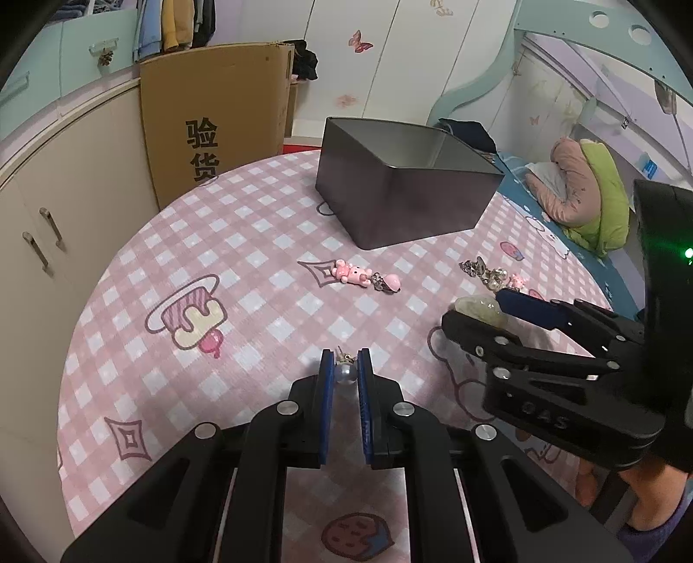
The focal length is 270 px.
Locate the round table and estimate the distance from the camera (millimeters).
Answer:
[130, 312], 123 millimeters

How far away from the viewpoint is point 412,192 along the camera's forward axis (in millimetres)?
164

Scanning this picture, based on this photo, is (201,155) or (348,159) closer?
(348,159)

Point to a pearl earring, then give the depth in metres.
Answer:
(345, 373), 0.124 metres

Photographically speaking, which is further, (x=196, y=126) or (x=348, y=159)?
(x=196, y=126)

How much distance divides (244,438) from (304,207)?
0.184 m

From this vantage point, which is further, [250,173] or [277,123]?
[277,123]

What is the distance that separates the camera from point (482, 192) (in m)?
0.201

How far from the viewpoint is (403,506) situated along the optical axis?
94mm

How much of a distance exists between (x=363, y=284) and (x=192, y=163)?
0.827m

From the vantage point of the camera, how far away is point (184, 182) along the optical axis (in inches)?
28.78

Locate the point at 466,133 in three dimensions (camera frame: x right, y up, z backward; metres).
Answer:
(0.623, 0.827, -1.136)

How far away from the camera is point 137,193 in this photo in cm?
63.4

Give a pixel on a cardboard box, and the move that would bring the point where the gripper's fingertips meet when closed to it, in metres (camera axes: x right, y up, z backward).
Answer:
(212, 130), offset (-0.397, 0.506, -0.482)

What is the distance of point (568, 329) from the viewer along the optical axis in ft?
0.429

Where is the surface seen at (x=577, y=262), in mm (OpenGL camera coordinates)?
(335, 41, -282)

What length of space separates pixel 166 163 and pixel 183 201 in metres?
0.736

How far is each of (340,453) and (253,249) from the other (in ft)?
0.446

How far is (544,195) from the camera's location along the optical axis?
112.6 centimetres

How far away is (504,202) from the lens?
319 millimetres

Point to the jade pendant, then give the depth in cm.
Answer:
(474, 305), 17.3 cm
